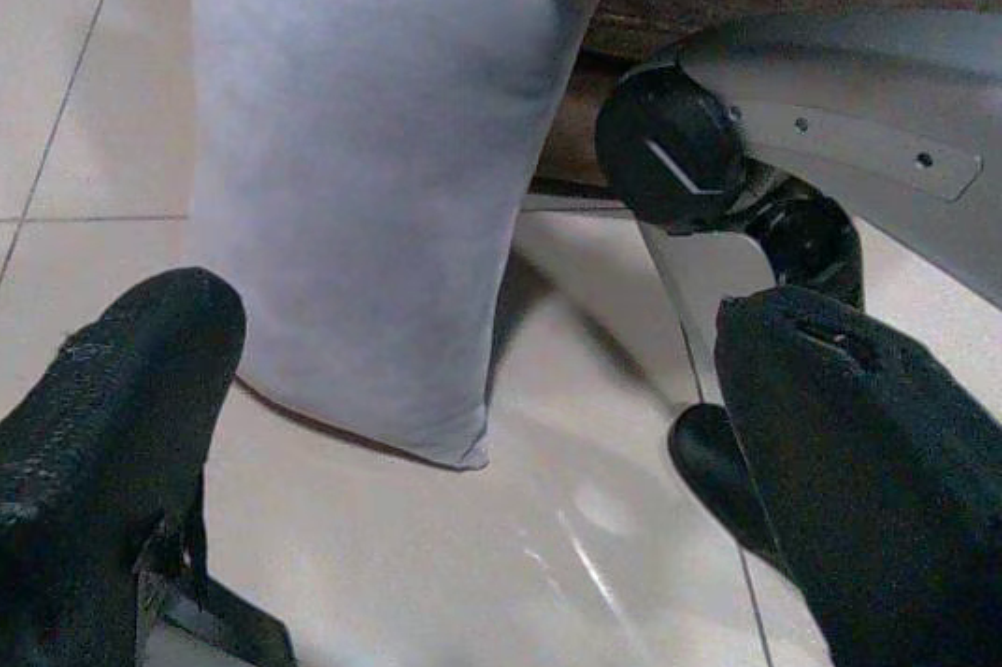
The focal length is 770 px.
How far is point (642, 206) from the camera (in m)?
0.404
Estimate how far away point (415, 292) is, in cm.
46.5
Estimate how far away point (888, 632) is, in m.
0.070
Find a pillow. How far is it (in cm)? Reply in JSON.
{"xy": [365, 86], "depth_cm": 39.1}
